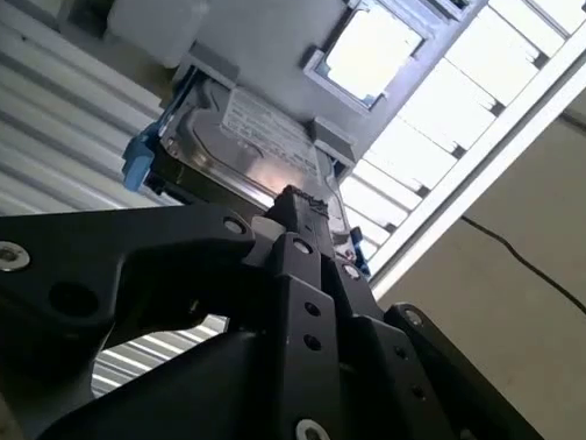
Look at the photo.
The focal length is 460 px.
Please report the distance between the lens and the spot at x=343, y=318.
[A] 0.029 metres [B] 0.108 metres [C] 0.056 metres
B
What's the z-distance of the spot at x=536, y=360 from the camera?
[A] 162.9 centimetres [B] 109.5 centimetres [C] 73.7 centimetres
A
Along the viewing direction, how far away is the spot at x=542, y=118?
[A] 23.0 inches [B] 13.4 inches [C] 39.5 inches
B
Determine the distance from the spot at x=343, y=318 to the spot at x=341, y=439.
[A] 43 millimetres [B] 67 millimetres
A
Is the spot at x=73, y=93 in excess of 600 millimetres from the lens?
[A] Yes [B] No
B
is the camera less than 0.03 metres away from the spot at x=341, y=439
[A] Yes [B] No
B
